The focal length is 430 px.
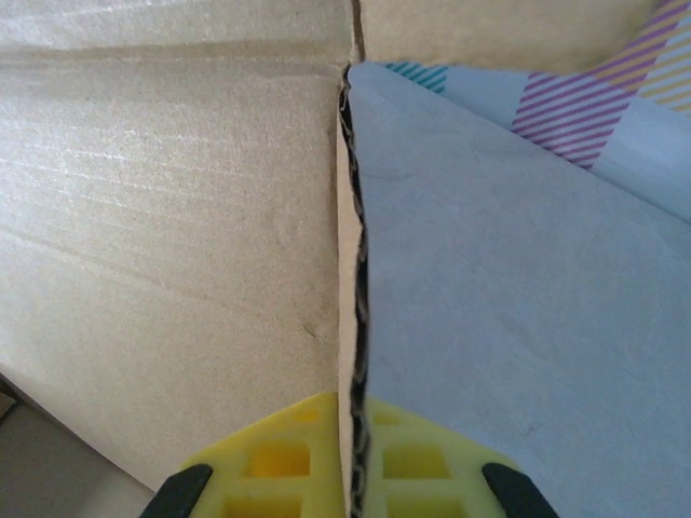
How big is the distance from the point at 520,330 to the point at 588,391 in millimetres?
56

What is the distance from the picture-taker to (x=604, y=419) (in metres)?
0.267

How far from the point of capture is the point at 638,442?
259 mm

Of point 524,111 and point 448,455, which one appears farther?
point 524,111

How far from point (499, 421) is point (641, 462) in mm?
83

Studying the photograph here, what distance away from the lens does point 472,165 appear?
0.402 meters

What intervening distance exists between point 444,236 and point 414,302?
0.069 m

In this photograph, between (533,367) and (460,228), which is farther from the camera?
(460,228)

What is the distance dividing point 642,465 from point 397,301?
180 millimetres

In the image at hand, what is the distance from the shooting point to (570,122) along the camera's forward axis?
38.0cm

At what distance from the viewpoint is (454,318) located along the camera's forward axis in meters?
0.312

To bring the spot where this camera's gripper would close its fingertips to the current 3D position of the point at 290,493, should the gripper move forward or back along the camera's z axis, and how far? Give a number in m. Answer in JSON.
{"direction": "back", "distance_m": 0.034}

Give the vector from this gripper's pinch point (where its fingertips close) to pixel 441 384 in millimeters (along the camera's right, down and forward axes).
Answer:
(66, 49, 193)

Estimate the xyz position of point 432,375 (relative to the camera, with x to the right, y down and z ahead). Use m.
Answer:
(0.063, 0.078, 0.290)

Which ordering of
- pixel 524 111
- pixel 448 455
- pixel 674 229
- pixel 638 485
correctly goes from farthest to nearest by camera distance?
pixel 524 111
pixel 674 229
pixel 638 485
pixel 448 455

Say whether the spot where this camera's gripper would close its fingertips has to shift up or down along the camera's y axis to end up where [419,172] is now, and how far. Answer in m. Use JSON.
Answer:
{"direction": "up", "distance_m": 0.119}

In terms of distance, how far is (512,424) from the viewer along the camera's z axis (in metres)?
0.269

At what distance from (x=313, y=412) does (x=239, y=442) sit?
0.054 feet

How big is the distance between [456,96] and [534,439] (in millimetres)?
349

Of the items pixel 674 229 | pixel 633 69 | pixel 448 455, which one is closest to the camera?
pixel 448 455

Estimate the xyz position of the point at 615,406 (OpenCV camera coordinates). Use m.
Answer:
(0.178, 0.094, 0.272)

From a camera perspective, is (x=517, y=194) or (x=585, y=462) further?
(x=517, y=194)

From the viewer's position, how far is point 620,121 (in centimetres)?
34.8

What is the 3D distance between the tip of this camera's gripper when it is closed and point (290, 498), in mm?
35

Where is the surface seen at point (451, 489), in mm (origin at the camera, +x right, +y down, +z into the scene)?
(15, 32, 58)

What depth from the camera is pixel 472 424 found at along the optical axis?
0.270 meters

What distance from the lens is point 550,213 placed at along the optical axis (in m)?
0.365
